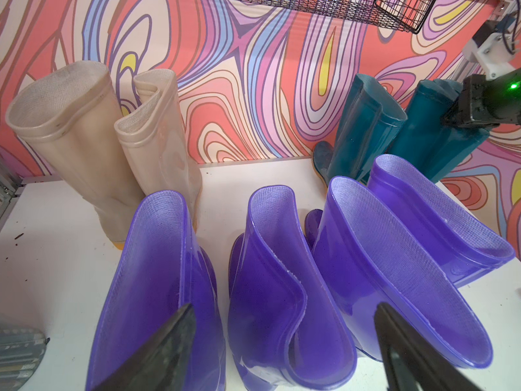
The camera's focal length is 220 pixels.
Input: Along the gripper's forward direction, how far do the fingertips have left to the beige boot at (63, 114)?
Output: 18 cm
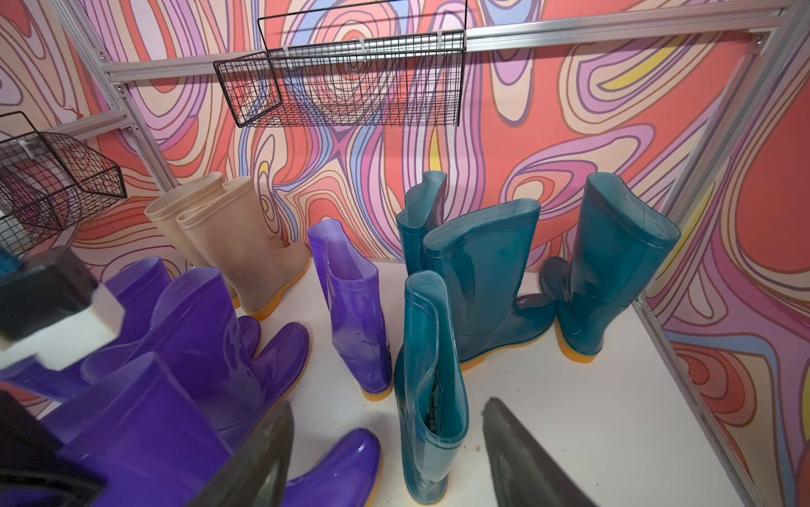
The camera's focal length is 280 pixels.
Input: Along the gripper's forward direction, how far do the fingertips have left to the teal boot at (420, 217)?
Output: 32 cm
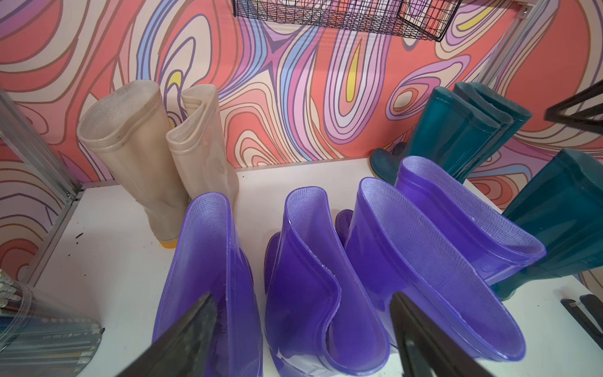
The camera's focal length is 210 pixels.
Input: Along the gripper's forward direction, how far do the fingertips have left to the beige boot at (124, 124)?
Output: 20 cm
